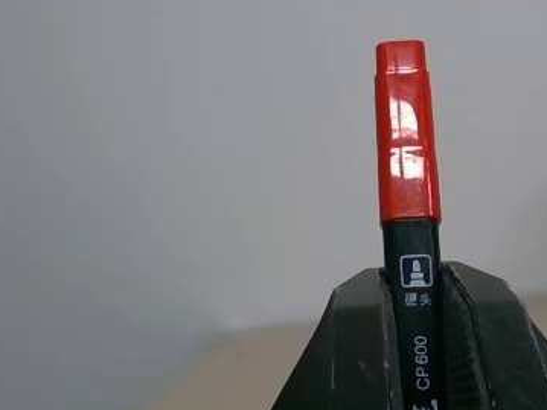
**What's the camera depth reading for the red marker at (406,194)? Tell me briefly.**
The red marker at (406,194) sits about 3.9 inches away.

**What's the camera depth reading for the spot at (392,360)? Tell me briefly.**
The spot at (392,360) sits about 2.7 inches away.

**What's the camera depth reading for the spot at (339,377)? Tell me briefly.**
The spot at (339,377) sits about 2.6 inches away.

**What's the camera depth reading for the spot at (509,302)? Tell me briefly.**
The spot at (509,302) sits about 2.9 inches away.

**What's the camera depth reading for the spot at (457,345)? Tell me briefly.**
The spot at (457,345) sits about 2.8 inches away.

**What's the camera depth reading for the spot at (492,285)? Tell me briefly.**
The spot at (492,285) sits about 3.1 inches away.

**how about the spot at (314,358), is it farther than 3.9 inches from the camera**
No

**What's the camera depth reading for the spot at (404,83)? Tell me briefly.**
Around 4.2 inches.

